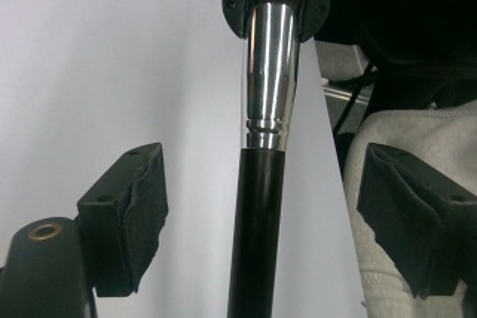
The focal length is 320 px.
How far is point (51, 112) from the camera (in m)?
0.222
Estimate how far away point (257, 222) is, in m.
0.095
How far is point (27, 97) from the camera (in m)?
0.224
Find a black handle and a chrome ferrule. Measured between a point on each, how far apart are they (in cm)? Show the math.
Black handle: at (260, 173), depth ~ 9.5 cm
Chrome ferrule: at (269, 78), depth ~ 9.8 cm
Gap in the image plane ~ 2.9 cm
Depth gap = 9.8 - 9.5 = 0.3 cm
Distance = sqrt(gap in the image plane**2 + depth gap**2) = sqrt(2.9**2 + 0.3**2) = 2.9 cm
